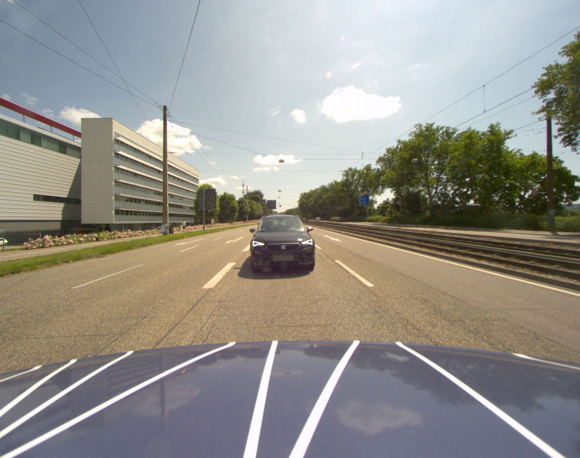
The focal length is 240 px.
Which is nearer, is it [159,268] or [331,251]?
[159,268]

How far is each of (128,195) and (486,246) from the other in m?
67.2

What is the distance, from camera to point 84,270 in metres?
8.07

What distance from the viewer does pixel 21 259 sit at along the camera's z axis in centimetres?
968

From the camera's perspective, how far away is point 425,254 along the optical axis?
10.9 m

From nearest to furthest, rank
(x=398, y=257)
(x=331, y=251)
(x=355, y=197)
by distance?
(x=398, y=257), (x=331, y=251), (x=355, y=197)

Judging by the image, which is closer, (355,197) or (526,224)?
(526,224)

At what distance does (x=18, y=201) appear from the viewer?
156ft

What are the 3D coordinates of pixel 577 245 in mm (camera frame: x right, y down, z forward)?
(13908, 779, 12662)

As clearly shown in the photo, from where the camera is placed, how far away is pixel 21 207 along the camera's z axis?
48.3 metres

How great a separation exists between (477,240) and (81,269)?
20.8 metres

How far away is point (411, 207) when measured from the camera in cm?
5200

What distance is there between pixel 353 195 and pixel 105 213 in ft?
219

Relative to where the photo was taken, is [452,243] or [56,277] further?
[452,243]

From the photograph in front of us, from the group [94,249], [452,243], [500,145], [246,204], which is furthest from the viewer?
[246,204]

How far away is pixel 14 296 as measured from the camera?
5.35 metres

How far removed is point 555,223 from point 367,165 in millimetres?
55541

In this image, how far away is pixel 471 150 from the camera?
101 ft

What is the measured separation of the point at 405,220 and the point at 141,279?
4859 centimetres

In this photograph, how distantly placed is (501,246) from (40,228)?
261 ft

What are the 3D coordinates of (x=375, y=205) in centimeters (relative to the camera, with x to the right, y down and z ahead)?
(2674, -764, 7835)

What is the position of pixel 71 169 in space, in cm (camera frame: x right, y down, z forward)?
(-5837, -1589, 6010)

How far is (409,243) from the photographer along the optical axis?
49.3 feet
